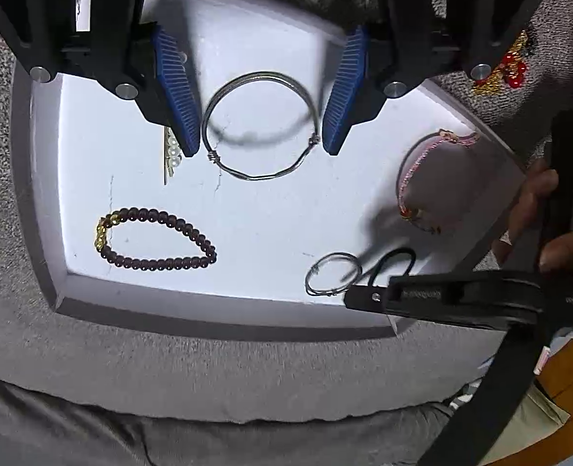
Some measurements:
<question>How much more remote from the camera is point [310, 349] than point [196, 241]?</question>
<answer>about 5.8 in</answer>
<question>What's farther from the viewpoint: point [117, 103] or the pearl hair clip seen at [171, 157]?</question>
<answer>the pearl hair clip seen at [171, 157]</answer>
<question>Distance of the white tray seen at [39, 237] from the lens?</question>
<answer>about 4.9 in</answer>
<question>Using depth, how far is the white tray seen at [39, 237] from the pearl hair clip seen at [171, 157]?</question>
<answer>about 3.5 in</answer>
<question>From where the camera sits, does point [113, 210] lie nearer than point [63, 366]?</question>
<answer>yes</answer>
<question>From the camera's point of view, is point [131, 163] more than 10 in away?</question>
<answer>no</answer>
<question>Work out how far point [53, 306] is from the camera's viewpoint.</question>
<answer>about 5.8 in</answer>
